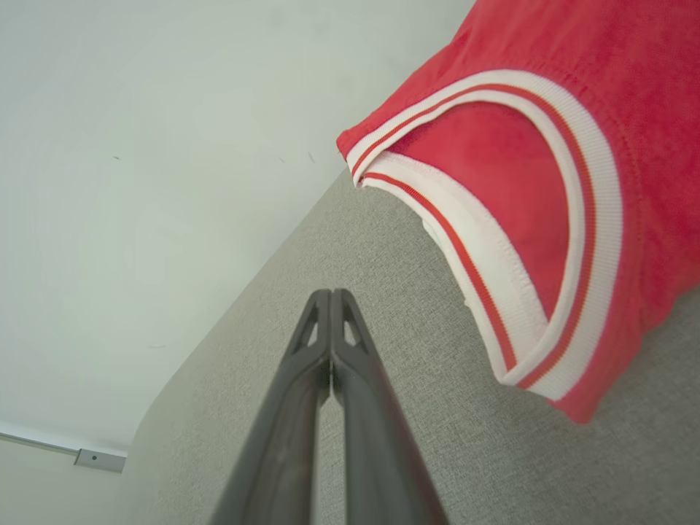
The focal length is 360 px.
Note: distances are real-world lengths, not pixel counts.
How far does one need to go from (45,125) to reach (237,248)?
334 mm

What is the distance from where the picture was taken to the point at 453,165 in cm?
15.0

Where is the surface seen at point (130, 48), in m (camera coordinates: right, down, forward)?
(-0.291, -0.285, 0.457)

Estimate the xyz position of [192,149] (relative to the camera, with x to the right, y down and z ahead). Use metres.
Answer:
(-0.243, -0.175, 0.543)

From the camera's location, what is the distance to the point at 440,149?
16.0cm

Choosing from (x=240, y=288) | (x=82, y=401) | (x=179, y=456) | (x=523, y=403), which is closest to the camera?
(x=523, y=403)

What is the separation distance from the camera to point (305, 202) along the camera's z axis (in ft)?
2.018

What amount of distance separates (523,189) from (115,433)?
1.236 metres

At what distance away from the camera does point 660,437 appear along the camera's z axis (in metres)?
0.115

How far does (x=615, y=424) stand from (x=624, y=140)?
0.096 meters

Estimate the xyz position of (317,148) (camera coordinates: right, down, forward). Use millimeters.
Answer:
(-52, -180, 562)

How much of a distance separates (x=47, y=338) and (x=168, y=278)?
343mm

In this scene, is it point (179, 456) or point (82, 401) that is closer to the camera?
point (179, 456)

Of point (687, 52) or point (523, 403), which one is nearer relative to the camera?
point (687, 52)

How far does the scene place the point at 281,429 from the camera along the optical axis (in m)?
0.060

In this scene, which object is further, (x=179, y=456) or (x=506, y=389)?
(x=179, y=456)

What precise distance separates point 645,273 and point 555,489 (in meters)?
0.084

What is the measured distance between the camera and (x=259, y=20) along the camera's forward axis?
0.454 metres

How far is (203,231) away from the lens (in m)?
0.630

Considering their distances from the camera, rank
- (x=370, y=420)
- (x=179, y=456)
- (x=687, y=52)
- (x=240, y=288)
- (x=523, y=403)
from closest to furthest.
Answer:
(x=370, y=420)
(x=687, y=52)
(x=523, y=403)
(x=179, y=456)
(x=240, y=288)

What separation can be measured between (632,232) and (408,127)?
4.10 inches

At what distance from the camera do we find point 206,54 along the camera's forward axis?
470mm

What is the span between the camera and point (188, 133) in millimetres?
530
